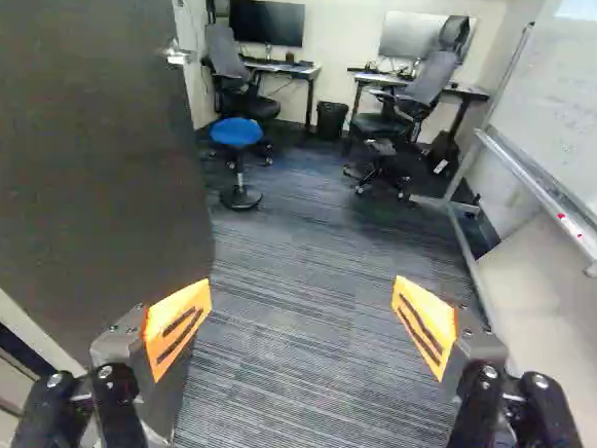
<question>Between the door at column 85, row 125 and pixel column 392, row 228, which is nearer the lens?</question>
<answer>the door at column 85, row 125</answer>
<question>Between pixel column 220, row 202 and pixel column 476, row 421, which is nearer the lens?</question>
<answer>pixel column 476, row 421</answer>
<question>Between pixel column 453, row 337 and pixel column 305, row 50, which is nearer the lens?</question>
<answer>pixel column 453, row 337</answer>
